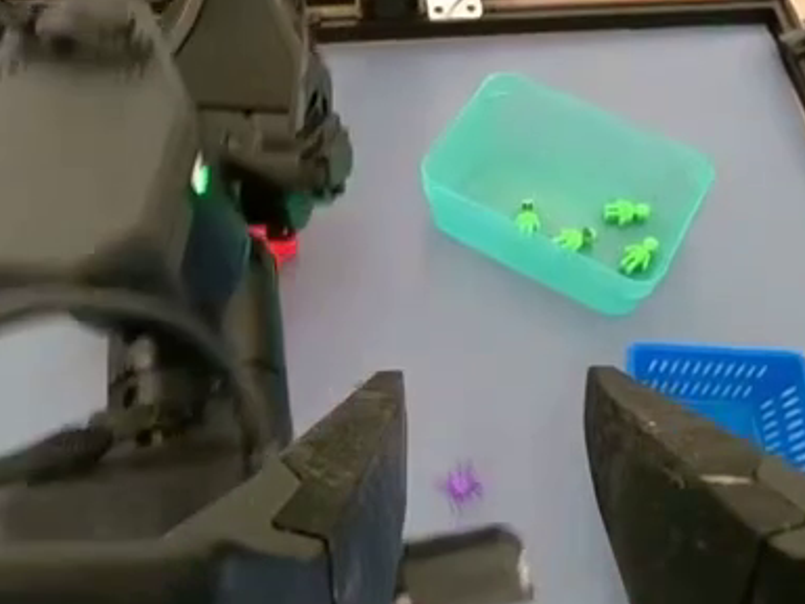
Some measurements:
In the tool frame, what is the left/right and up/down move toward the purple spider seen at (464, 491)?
right 0.4 in, down 8.6 in
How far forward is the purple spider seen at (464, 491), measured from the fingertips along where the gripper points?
around 10.7 in
